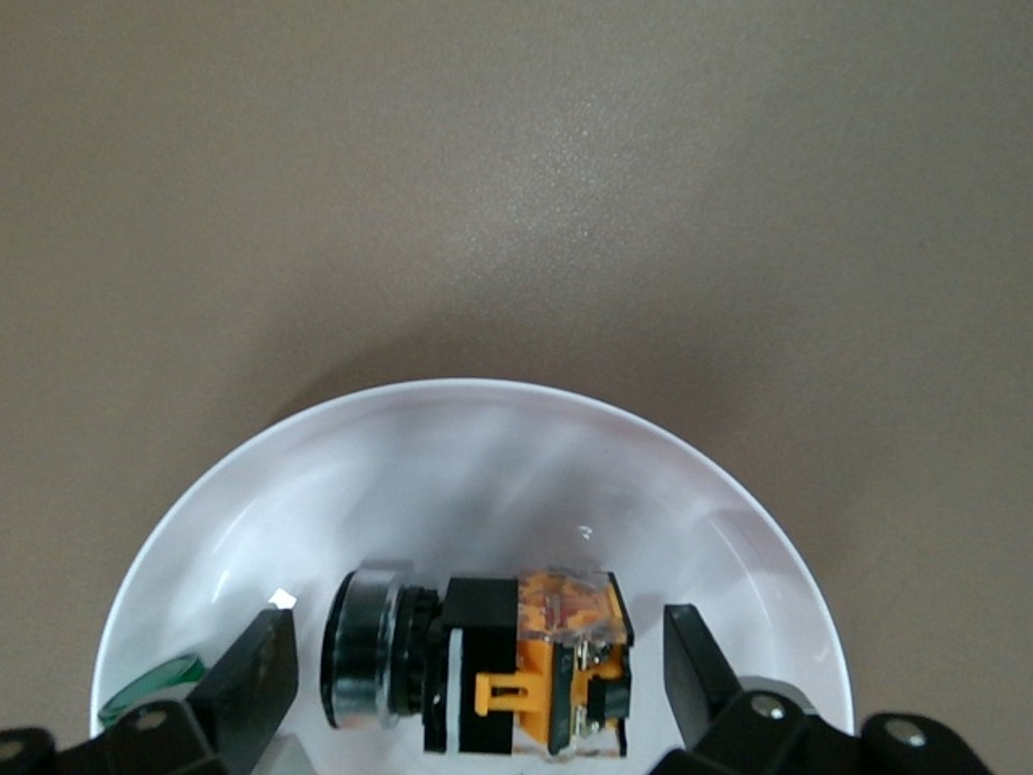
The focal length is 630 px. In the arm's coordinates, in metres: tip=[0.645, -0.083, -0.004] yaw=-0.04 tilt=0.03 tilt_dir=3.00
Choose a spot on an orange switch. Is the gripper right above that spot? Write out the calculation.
Orange switch: pixel (485, 667)
Spot straight below the gripper: (479, 617)
Offset right in the image ≈ 0.004 m
Offset up in the image ≈ 0.003 m
Image right, in the arm's axes = (cos(yaw), sin(yaw)) = (cos(-0.04), sin(-0.04)) = (0.999, -0.040)
Image up, in the arm's axes = (-sin(yaw), cos(yaw)) = (0.040, 0.999)
Move = offset right × image right + offset up × image up = 0.004 × (0.999, -0.040) + 0.003 × (0.040, 0.999) = (0.004, 0.003) m
Goal = tip + move = (0.645, -0.083) + (0.004, 0.003) = (0.649, -0.080) m
Length of the move = √(0.004² + 0.003²) = 0.005 m
Lined up (within 0.02 m)? 0.005 < 0.02, so yes
